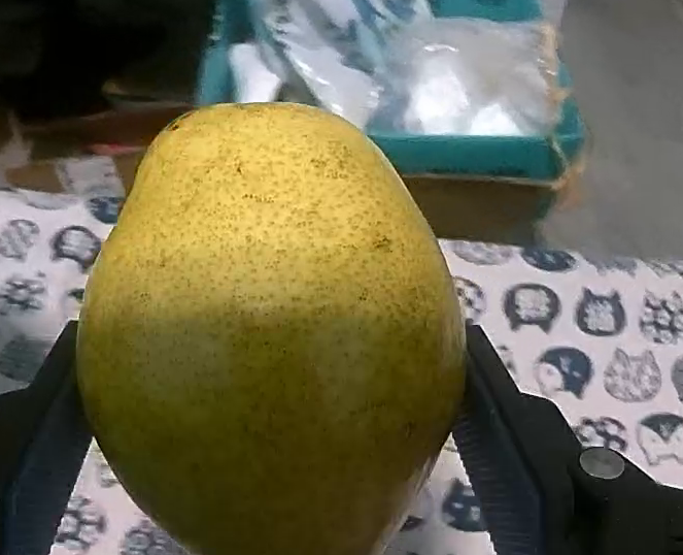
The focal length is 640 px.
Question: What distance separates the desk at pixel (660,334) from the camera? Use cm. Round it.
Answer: Approximately 41 centimeters.

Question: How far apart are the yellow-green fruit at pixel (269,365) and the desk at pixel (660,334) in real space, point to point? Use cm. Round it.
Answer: It comes to 40 centimeters.

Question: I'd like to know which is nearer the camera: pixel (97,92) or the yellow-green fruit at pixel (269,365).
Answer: That's the yellow-green fruit at pixel (269,365).

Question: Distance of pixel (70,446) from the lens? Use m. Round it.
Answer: 0.09 meters, roughly.

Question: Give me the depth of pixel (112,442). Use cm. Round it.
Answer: 9 centimeters from the camera.

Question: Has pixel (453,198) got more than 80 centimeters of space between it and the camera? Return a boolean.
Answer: False

